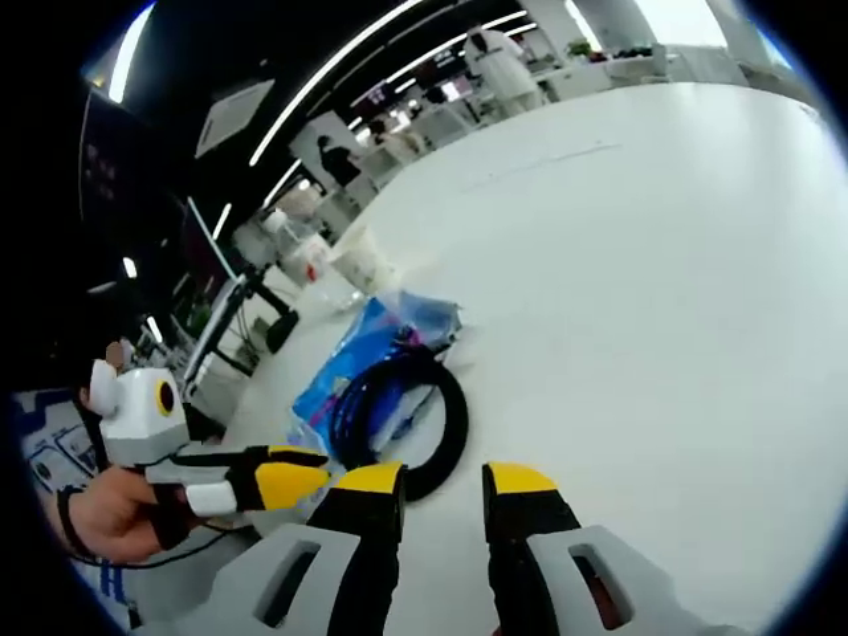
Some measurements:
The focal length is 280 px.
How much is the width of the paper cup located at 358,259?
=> 0.051 m
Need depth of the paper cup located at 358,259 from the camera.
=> 0.301 m
